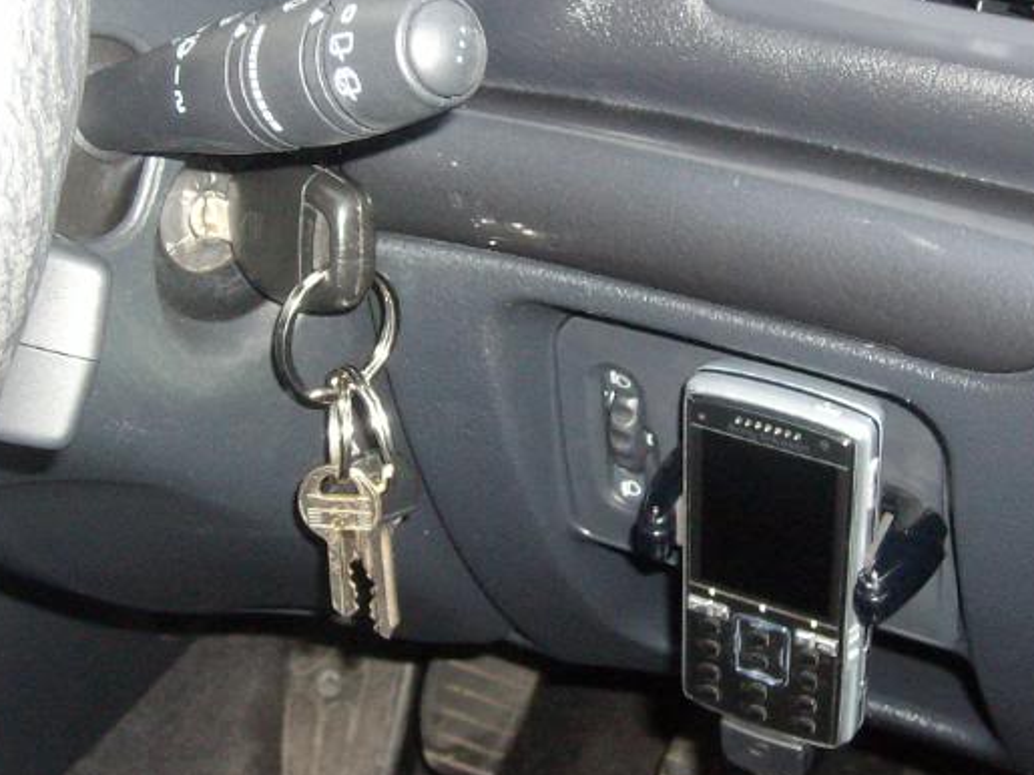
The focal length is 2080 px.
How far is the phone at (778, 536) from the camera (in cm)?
55.8
